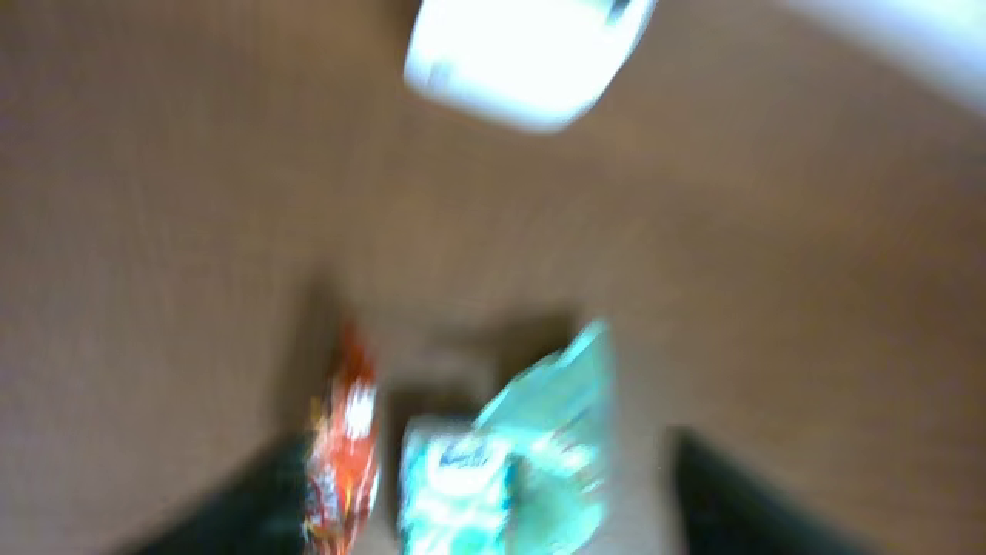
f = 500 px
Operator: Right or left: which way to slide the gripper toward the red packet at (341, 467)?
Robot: left
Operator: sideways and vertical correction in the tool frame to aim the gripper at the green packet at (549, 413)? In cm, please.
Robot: right by 2.8 / down by 10.1
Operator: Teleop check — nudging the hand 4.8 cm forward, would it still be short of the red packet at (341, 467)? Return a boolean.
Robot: true
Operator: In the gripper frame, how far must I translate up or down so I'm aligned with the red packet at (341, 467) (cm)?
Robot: down by 10.9
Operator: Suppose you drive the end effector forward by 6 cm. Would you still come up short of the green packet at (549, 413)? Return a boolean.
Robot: true
